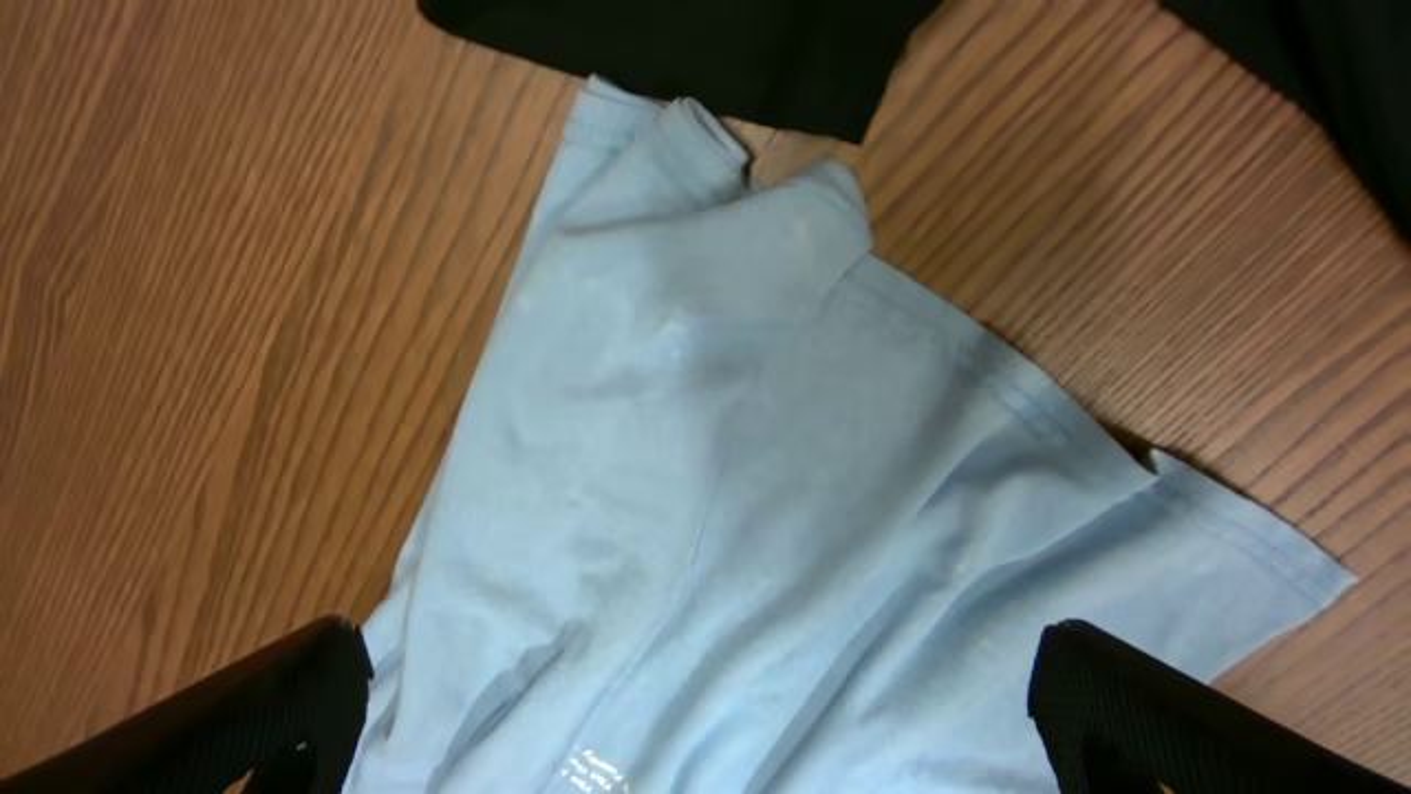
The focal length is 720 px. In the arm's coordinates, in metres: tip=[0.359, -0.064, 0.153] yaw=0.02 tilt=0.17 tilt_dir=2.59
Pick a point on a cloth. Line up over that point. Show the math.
Cloth: at (781, 506)
Where the gripper would land: (769, 342)
Error right in the image ≈ 0.007 m
Error up in the image ≈ -0.062 m
Image right, in the arm's axes = (cos(yaw), sin(yaw)) = (cos(0.02), sin(0.02)) = (1.000, 0.020)
Image up, in the arm's axes = (-sin(yaw), cos(yaw)) = (-0.020, 1.000)
Move = error right * image right + error up * image up = 0.007 * (1.000, 0.020) + (-0.062) * (-0.020, 1.000) = (0.008, -0.062) m
Goal = tip + move = (0.359, -0.064) + (0.008, -0.062) = (0.367, -0.126) m
Distance to move = sqrt(0.008^2 + (-0.062)^2) = 0.063 m
Already lined up (within 0.02 m)? 0.063 >= 0.02, so no
